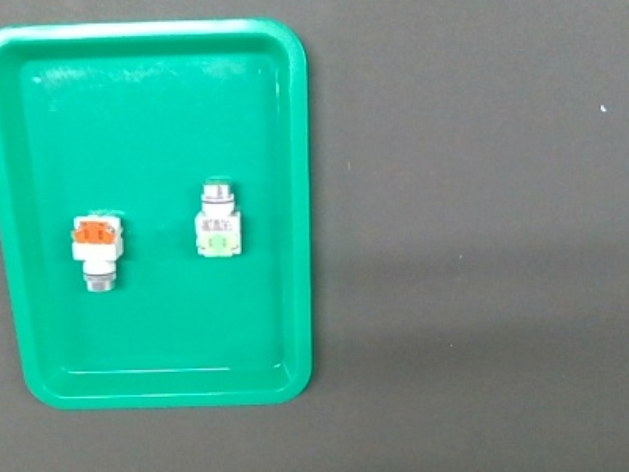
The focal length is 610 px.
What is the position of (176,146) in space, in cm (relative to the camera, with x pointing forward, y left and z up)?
(52.5, 11.9, 7.6)

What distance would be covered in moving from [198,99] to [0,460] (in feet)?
1.339

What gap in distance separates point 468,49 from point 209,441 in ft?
1.413

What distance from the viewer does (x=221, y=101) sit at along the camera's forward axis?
520mm

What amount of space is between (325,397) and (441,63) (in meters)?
0.320

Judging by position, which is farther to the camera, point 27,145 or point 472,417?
point 472,417

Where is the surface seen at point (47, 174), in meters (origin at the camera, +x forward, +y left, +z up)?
(0.522, 0.233, 0.053)

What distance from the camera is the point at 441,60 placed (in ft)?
1.725

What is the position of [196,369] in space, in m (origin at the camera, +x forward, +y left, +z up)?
(0.568, 0.113, -0.128)

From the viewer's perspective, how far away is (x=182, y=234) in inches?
21.33

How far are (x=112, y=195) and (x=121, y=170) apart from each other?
0.024 m

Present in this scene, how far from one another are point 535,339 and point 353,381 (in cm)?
17.7

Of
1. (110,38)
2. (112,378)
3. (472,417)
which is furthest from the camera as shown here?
(472,417)

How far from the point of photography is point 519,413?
59.9cm

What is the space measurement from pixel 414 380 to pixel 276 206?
0.215 m

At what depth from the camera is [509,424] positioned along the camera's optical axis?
0.601 meters

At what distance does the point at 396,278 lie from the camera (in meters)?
0.563

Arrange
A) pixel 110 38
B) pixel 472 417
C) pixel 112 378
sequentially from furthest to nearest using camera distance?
1. pixel 472 417
2. pixel 112 378
3. pixel 110 38

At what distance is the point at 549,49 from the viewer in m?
0.530

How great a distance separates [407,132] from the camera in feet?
1.759

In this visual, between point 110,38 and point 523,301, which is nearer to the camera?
point 110,38

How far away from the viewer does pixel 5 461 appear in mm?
577
